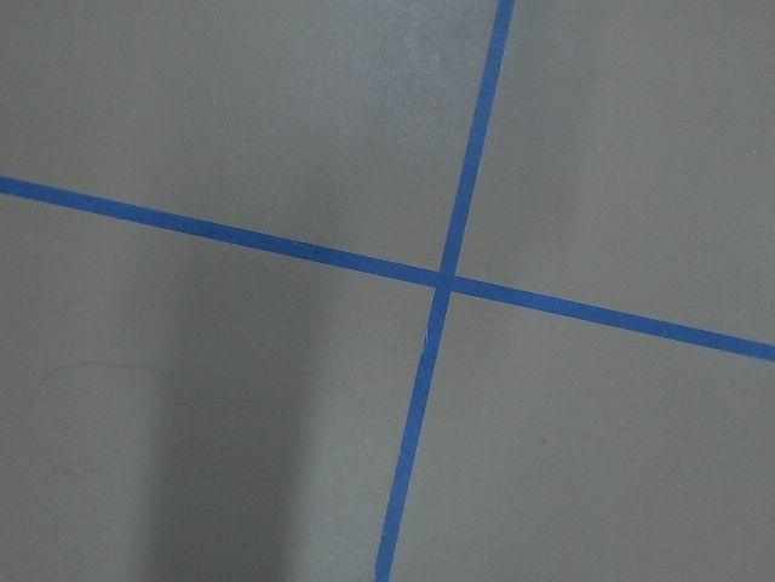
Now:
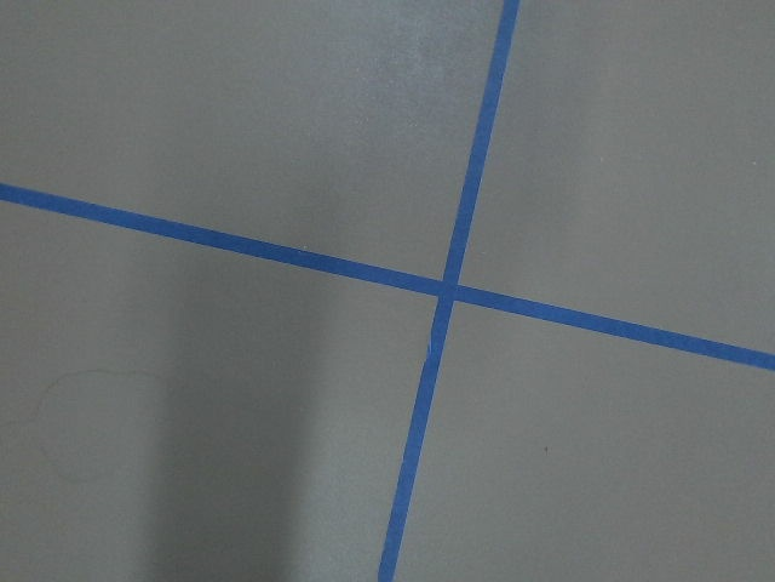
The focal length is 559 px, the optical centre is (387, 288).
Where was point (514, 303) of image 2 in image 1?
[511, 294]
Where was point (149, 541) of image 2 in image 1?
[144, 534]
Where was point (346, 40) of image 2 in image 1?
[342, 28]
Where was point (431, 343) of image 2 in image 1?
[428, 335]
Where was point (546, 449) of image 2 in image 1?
[545, 441]
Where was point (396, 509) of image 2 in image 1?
[393, 502]
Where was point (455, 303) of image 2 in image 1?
[453, 294]
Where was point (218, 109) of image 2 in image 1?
[212, 98]
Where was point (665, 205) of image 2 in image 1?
[664, 195]
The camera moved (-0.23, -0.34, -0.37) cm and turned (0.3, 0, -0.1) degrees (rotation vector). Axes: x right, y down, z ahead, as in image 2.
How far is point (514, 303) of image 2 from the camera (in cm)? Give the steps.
Match in image 1: (511, 294)
Lens distortion: small
With the camera's turn undone = (511, 294) rotated by (-0.3, 0, 0.1) degrees = (511, 297)
Parallax in y = 297 - 303 = -6 px, too small to triangulate
Estimated depth ≈ 35.5 cm
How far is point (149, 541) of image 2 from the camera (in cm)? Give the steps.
Match in image 1: (144, 534)
Lens distortion: small
With the camera's turn undone = (144, 534) rotated by (-0.3, 0, 0.1) degrees = (143, 537)
Parallax in x = 143 - 149 = -6 px, too small to triangulate
Estimated depth ≈ 34.3 cm
